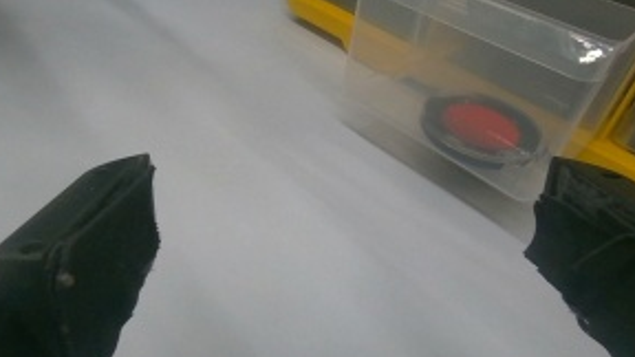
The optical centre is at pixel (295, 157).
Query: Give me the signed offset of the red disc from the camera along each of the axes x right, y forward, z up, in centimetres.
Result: [8.3, 21.8, 1.5]
